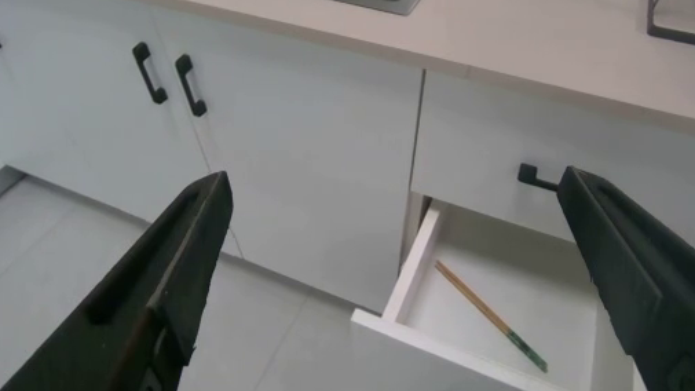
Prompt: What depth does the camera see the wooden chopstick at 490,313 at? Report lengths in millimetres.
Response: 694 millimeters

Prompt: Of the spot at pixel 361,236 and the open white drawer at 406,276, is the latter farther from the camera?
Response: No

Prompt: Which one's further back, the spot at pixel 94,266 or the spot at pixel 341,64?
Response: The spot at pixel 94,266

